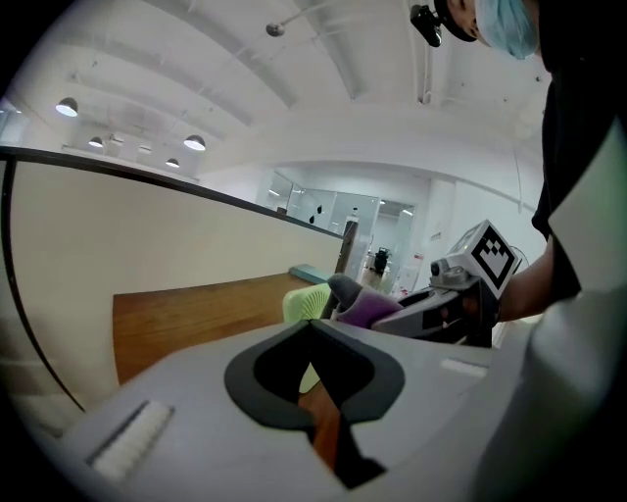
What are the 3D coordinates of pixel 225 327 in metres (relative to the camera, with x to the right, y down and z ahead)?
(-0.178, 0.164, 0.263)

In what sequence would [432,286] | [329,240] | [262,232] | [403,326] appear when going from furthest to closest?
[329,240] → [262,232] → [432,286] → [403,326]

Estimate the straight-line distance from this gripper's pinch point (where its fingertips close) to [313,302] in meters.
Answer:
0.13

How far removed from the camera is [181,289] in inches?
12.56

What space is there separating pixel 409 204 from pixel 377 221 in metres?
1.03

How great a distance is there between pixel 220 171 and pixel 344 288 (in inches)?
208.08

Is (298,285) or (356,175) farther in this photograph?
(356,175)

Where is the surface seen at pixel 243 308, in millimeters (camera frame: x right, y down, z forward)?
(-177, 154, 353)

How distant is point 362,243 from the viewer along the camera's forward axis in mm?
3815

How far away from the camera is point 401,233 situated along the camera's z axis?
355.7cm

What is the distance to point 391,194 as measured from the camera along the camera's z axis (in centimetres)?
336.7

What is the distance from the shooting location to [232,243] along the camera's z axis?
451 mm

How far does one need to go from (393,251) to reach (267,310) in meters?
4.01

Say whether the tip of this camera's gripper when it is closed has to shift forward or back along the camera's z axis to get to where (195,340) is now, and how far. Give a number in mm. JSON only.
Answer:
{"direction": "forward", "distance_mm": 90}

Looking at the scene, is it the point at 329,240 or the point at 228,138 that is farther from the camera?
the point at 228,138

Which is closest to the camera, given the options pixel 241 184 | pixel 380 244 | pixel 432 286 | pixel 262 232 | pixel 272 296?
pixel 432 286

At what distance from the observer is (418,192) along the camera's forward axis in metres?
3.02

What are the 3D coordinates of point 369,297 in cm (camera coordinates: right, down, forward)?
(6.7, 5.5, 15.9)

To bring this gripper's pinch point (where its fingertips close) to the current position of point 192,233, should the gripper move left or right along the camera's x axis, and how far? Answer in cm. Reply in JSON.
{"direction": "left", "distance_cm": 32.2}

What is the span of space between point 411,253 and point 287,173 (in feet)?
12.79

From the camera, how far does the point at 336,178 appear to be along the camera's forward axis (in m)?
3.91

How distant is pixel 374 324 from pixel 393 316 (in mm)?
23

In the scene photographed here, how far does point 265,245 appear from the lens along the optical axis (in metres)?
0.58

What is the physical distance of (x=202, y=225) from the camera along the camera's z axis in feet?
1.14

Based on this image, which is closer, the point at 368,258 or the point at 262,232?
the point at 262,232

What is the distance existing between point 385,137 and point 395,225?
2.58 meters

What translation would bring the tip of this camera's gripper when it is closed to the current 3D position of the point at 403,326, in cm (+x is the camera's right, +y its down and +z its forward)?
(8.8, 2.6, 2.0)
